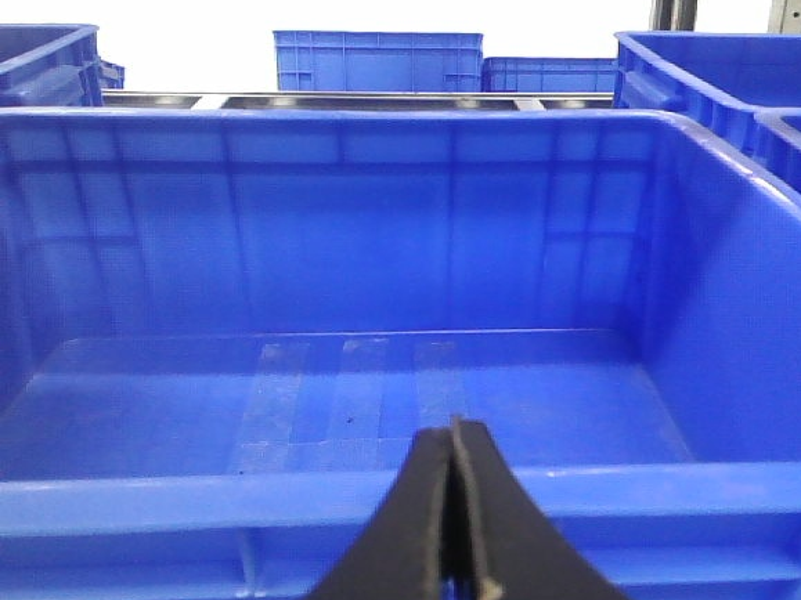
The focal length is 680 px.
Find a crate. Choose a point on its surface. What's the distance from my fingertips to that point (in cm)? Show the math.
Where the fingertips would meet: at (455, 476), depth ≈ 11.7 cm
Crate: at (314, 60), depth ≈ 141.3 cm
Forward = object depth - fingertip depth = 141.3 - 11.7 = 129.6 cm
Right of the fingertips ≈ -25.8 cm
Down from the fingertips ≈ -50.6 cm
Straight-line distance = sqrt(forward^2 + right^2 + down^2) = sqrt(129.6^2 + (-25.8)^2 + (-50.6)^2) = 141.5 cm
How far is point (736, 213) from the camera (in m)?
0.344
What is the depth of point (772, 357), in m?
0.311
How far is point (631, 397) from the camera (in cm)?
43.6
